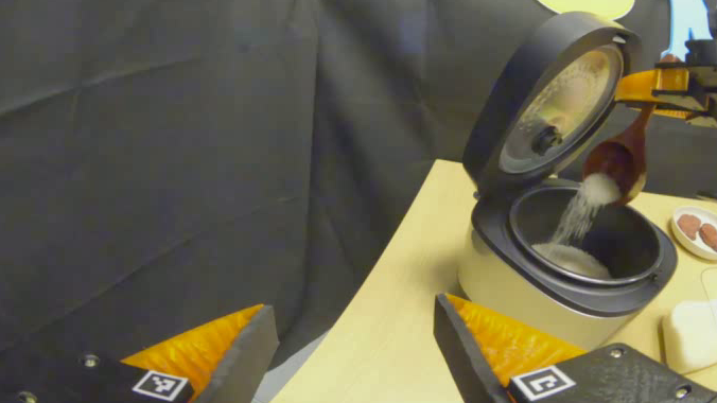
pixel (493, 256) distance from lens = 0.374 m.
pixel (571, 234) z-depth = 0.466 m.
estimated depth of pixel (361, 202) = 1.089 m.
